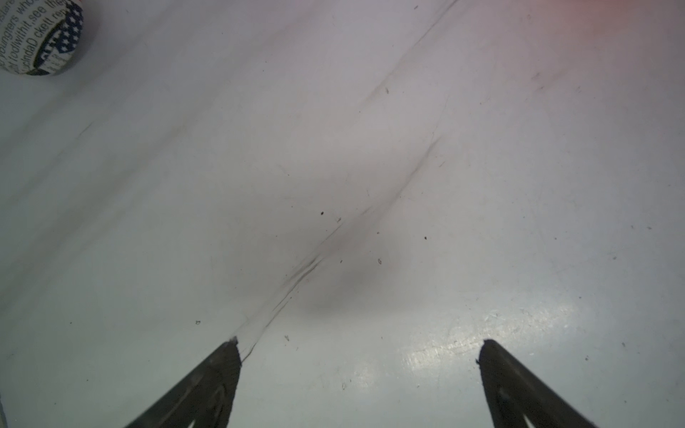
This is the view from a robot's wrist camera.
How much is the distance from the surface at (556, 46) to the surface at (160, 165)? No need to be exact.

25 cm

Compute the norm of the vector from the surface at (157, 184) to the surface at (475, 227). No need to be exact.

20 cm

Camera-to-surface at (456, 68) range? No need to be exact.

15 cm

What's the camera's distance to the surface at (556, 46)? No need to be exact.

15 cm

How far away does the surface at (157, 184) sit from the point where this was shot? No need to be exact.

15 cm

